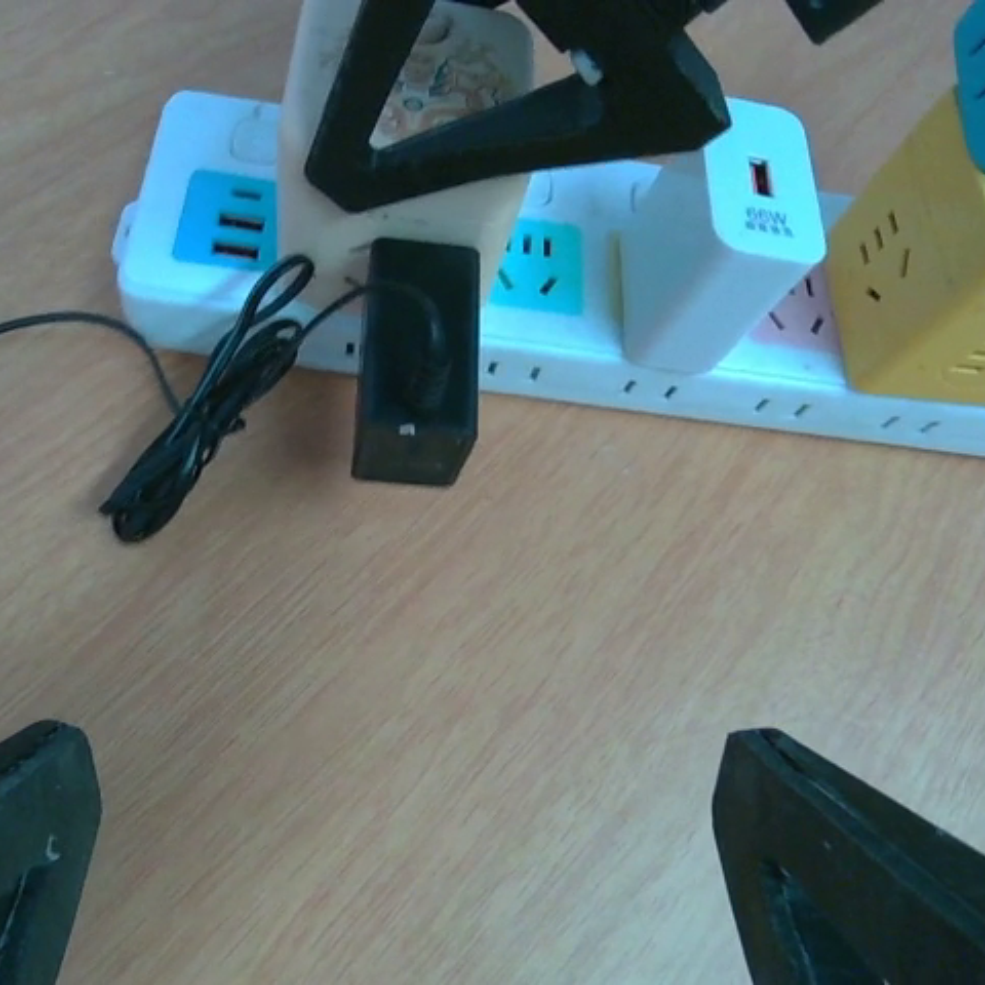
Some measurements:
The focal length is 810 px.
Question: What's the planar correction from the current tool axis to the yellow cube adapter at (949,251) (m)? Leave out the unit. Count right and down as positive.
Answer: 0.132, -0.039

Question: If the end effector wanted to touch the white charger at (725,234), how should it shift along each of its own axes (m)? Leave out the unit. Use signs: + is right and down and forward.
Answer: 0.071, -0.044, 0.120

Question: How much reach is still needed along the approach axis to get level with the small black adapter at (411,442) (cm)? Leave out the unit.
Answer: 9.2

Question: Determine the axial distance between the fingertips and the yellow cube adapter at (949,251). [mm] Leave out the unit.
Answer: 133

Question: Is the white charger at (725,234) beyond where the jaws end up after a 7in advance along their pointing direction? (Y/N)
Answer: N.

